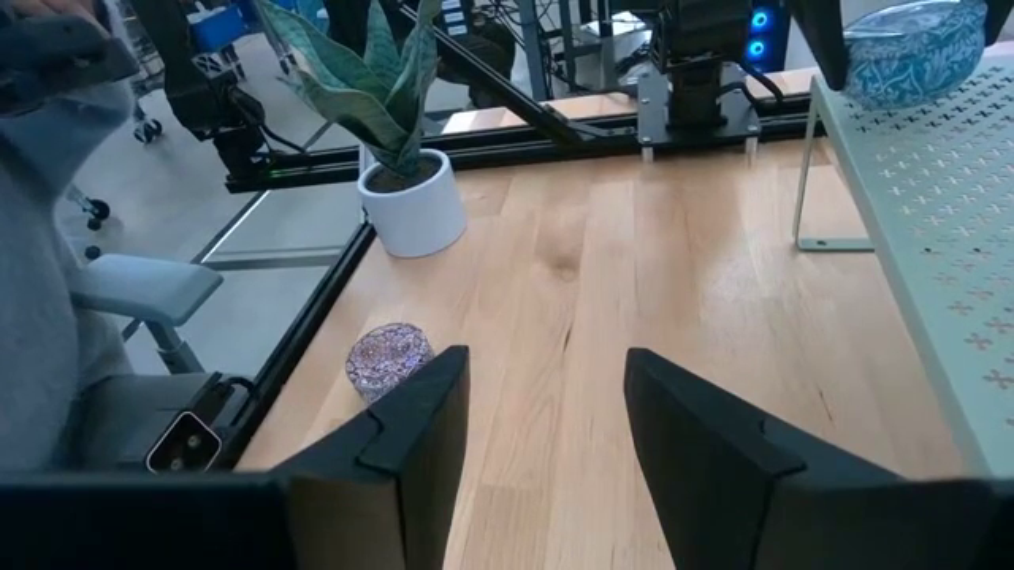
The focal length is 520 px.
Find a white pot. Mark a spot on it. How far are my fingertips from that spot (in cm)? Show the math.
Where the fingertips would meet: pixel (553, 369), depth ≈ 10.9 cm
White pot: pixel (412, 206), depth ≈ 49.0 cm
Ahead = object depth − fingertip depth = 49.0 − 10.9 = 38.1 cm
Right of the fingertips ≈ -9.7 cm
Down from the fingertips ≈ -9.0 cm
Straight-line distance = √(ahead² + right² + down²) = √(38.1² + (-9.7)² + (-9.0)²) = 40.3 cm
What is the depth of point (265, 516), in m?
0.04
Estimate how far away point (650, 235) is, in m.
0.47
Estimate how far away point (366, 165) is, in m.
0.56
